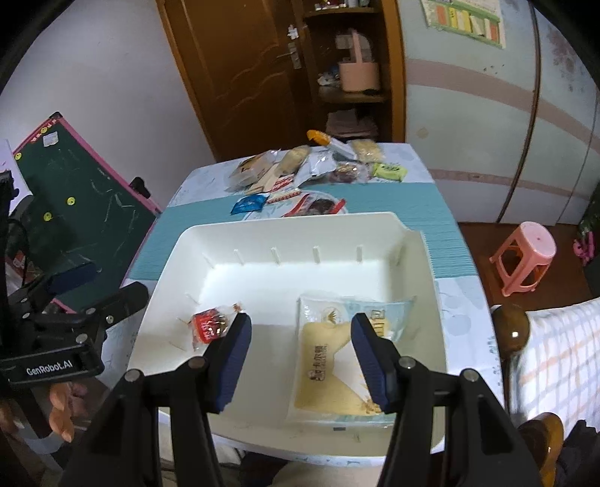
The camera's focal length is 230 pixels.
**Where in the image can you see a pale packet?**
[330, 356]

**What's the range from the camera to the red packet at [210, 326]? (Unit: m) Answer in a sentence.**
By my estimate, the red packet at [210, 326] is 0.262 m from the camera.

**How far does the camera sit from the surface at [265, 90]? (Unit: m) Answer in a sentence.**
In this image, the depth of the surface at [265, 90] is roughly 1.204 m.

